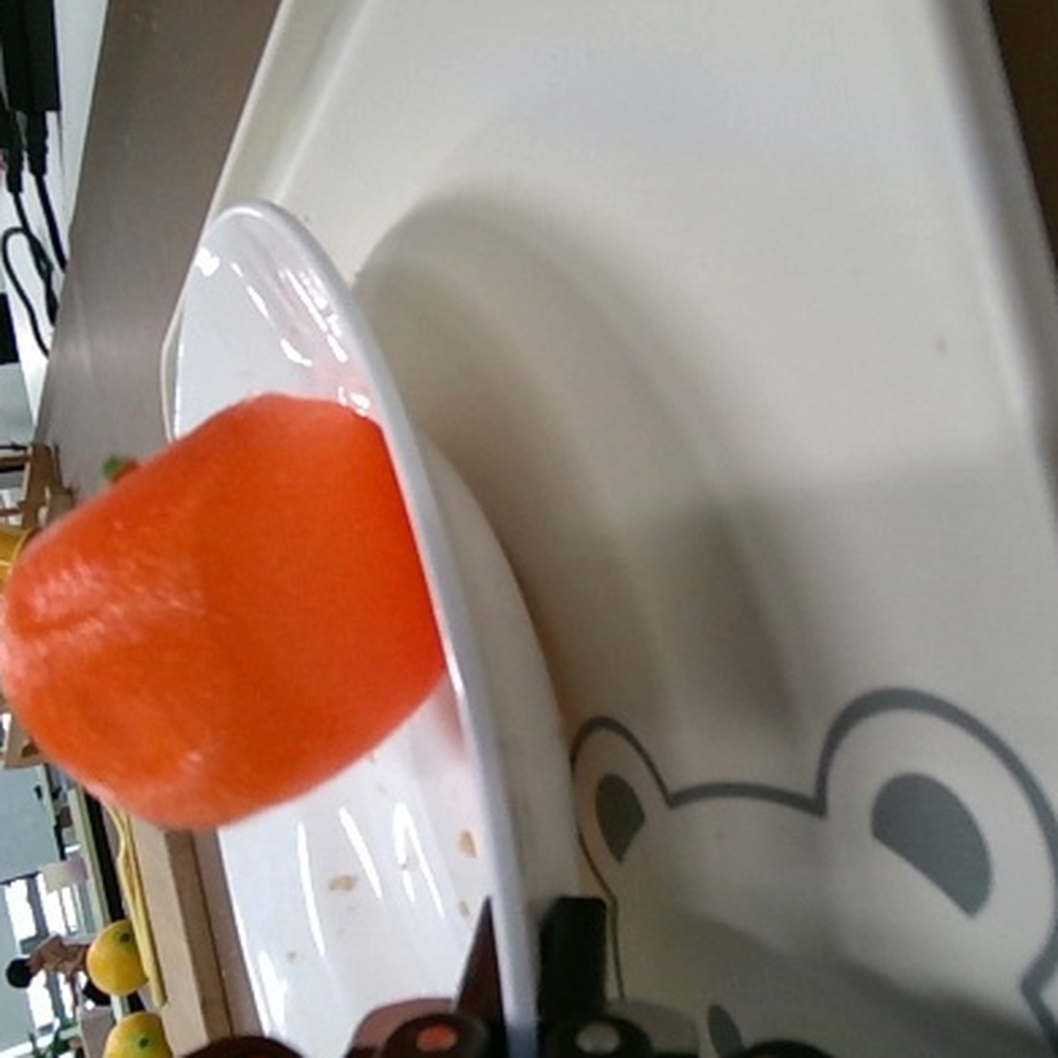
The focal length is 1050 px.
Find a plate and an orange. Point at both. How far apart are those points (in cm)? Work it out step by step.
Plate: at (361, 880), depth ≈ 23.9 cm
Orange: at (217, 631), depth ≈ 13.9 cm
Gap in the image plane ≈ 6.2 cm
Depth gap = 23.9 - 13.9 = 10.0 cm
Total distance = √(gap in the image plane² + depth gap²) = √(6.2² + 10.0²) = 11.8 cm
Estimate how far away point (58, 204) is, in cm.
67.4
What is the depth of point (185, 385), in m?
0.24
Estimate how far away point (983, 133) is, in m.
0.09
